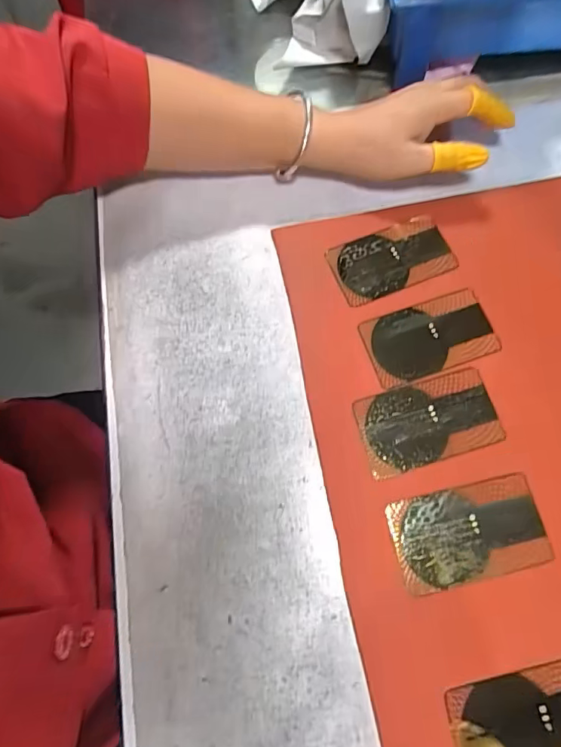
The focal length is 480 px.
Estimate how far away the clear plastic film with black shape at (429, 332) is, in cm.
32.0
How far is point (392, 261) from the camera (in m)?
0.34
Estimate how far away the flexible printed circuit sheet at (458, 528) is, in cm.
27.2
